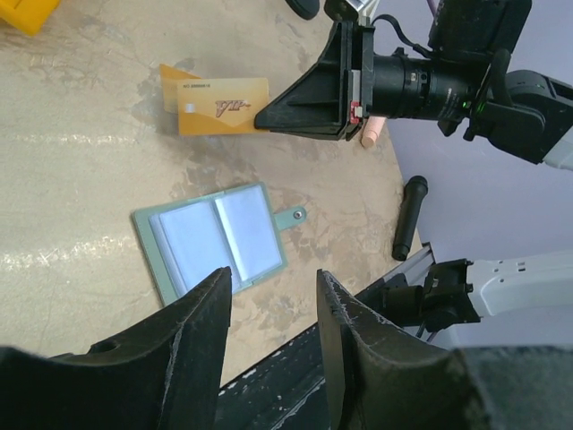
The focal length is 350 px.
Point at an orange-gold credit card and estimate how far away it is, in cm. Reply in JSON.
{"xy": [216, 107], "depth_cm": 32.4}
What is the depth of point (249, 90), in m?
0.328
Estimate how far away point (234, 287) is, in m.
0.345
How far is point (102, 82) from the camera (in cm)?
30.1
